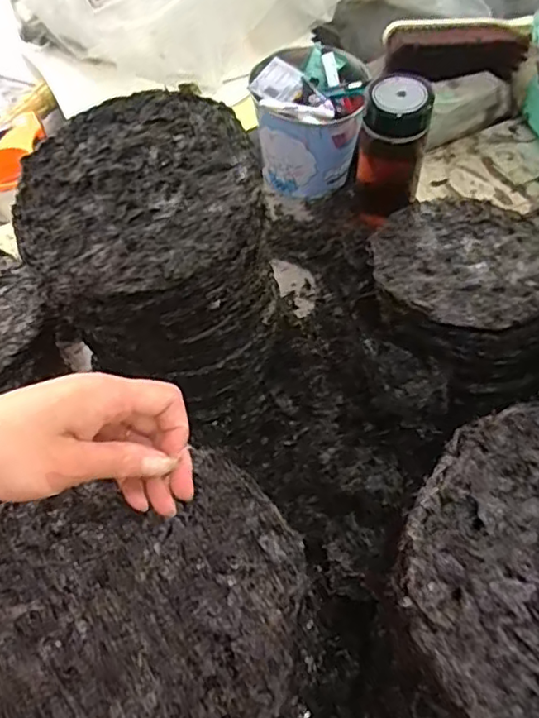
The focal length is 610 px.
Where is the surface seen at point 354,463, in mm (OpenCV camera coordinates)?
(81, 100, 580)

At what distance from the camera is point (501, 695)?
281mm

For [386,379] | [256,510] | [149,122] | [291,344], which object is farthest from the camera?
[291,344]

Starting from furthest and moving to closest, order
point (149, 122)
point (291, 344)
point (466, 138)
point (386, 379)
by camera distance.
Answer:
point (466, 138) > point (291, 344) > point (386, 379) > point (149, 122)

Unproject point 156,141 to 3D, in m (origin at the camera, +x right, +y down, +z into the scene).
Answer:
(-0.094, -0.180, 0.508)

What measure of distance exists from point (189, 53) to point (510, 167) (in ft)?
1.61

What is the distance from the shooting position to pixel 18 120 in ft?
2.79

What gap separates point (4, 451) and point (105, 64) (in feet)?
2.59

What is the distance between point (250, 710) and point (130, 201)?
36.8 centimetres

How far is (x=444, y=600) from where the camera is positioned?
304 mm

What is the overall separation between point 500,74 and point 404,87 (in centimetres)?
29.7

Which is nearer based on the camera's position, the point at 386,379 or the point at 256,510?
the point at 256,510

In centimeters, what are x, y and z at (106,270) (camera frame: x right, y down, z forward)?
(-12.4, -6.7, 46.1)

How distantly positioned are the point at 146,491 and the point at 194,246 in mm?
196

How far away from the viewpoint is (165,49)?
34.36 inches

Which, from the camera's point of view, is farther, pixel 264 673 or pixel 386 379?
pixel 386 379

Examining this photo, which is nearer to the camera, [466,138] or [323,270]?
[323,270]

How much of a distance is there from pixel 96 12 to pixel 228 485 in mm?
682

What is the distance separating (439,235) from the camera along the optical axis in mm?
676

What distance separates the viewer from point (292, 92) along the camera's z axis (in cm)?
80.2

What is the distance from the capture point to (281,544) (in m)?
0.37

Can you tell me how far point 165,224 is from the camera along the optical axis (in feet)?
1.55

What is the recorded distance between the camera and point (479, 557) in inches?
12.20
